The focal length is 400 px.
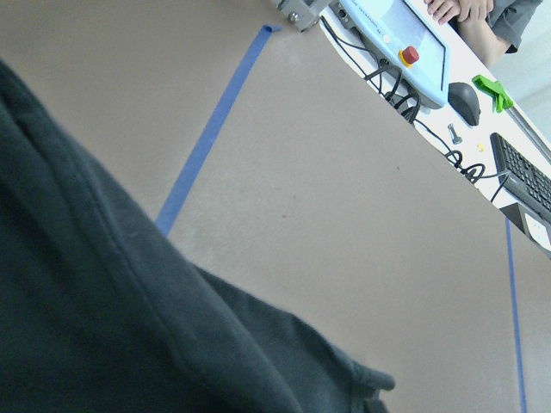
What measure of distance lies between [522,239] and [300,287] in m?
0.413

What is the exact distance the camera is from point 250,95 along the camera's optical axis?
0.306m

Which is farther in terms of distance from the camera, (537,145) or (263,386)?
(537,145)

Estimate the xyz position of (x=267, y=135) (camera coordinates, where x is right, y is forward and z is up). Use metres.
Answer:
(-0.007, 0.302, 0.053)

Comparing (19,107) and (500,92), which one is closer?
(19,107)

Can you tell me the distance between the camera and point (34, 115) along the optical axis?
0.642ft

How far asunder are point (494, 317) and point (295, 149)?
0.285m

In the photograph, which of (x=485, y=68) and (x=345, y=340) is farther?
(x=485, y=68)

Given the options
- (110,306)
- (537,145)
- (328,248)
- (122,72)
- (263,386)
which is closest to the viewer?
(110,306)

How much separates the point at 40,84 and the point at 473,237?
1.422 ft

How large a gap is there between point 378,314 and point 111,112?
235 millimetres

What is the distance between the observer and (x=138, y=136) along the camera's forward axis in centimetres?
23.4

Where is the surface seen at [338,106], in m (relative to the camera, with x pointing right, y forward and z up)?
(0.059, 0.376, 0.093)

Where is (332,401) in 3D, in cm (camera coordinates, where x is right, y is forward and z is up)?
(3.5, 24.7, -12.2)

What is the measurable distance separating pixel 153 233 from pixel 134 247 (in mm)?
13

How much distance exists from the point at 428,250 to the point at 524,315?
18.2 centimetres

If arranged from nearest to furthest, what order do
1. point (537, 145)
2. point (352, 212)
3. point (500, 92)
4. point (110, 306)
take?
point (110, 306), point (352, 212), point (500, 92), point (537, 145)

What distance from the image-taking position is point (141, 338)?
191 millimetres

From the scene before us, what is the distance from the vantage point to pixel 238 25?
0.326 m

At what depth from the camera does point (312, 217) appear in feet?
0.987

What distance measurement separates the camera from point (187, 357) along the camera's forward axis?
0.200 meters

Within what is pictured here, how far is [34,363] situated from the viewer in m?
0.161

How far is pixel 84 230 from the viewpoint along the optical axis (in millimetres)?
192
